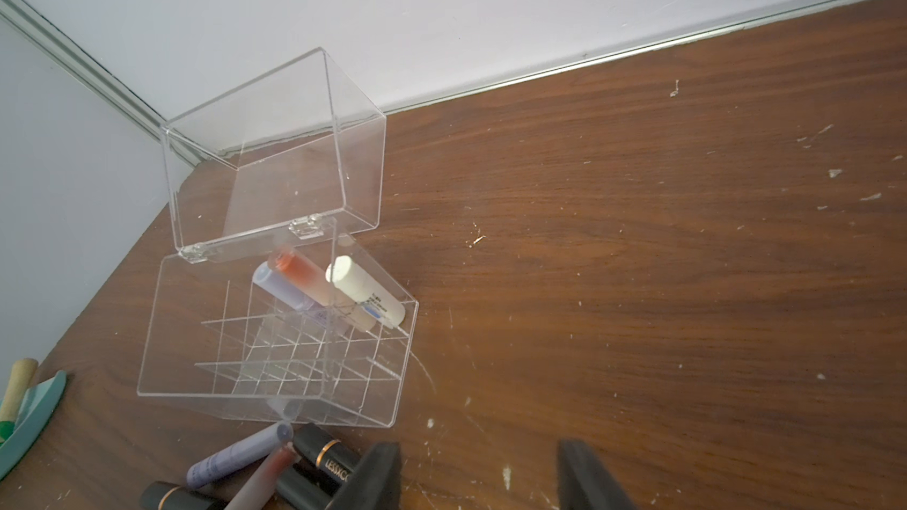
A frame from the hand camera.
Is the organizer seen at (246,348) right of the gripper or left of it? Left.
